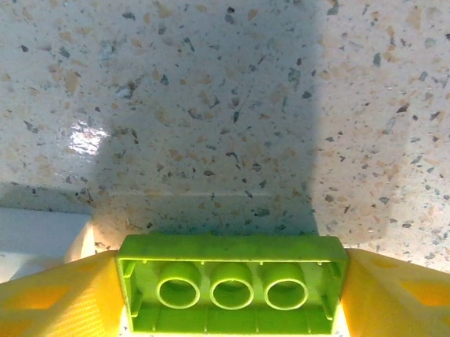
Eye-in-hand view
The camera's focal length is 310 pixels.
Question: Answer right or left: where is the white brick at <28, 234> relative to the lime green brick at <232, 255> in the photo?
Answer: Left.

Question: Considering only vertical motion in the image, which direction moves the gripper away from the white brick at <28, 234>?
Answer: Down.

